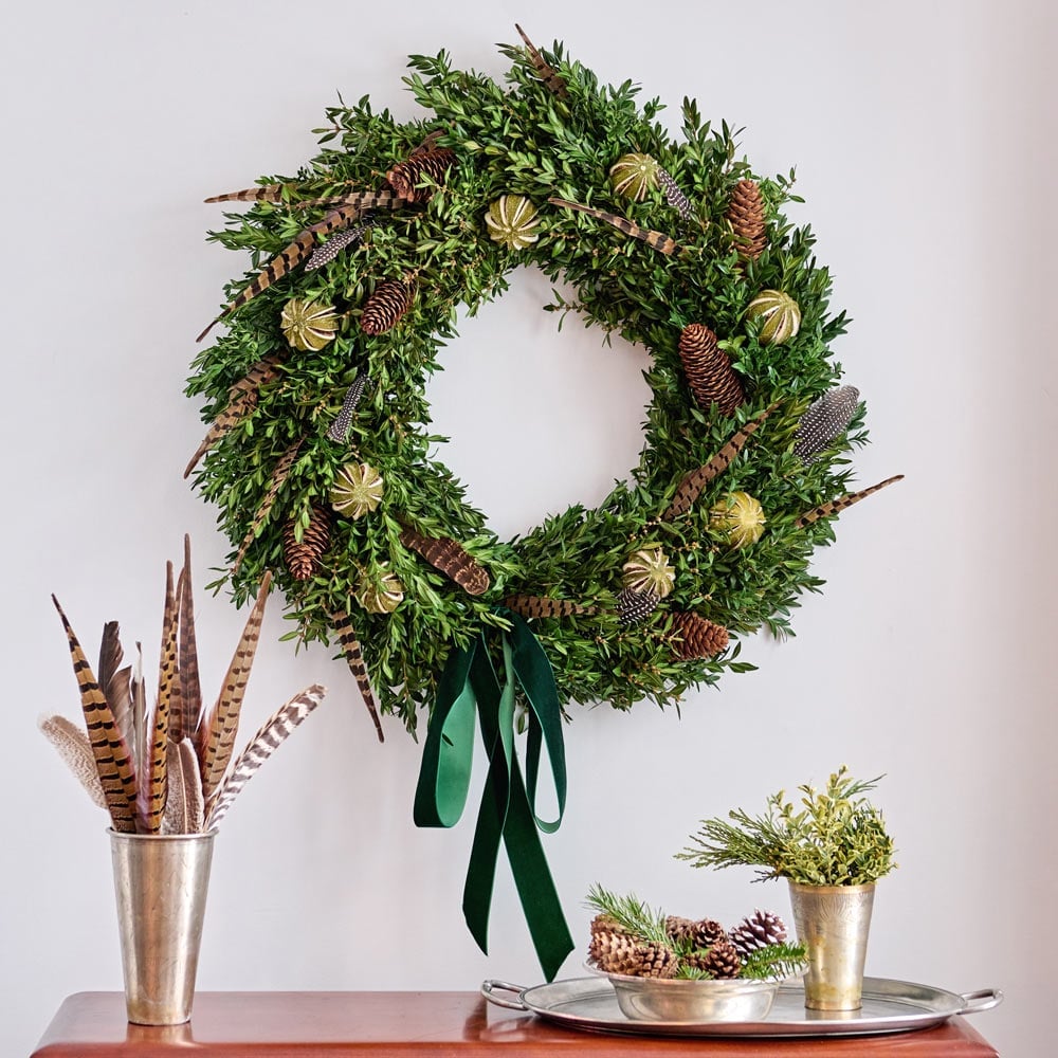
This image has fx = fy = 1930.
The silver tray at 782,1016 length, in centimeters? 40.1 cm
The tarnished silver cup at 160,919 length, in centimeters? 14.1 cm
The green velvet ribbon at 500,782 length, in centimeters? 29.4 cm
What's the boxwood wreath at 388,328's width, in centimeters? 55.3 cm
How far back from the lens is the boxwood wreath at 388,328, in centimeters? 162.2 cm
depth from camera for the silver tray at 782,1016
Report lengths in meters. 1.461 m
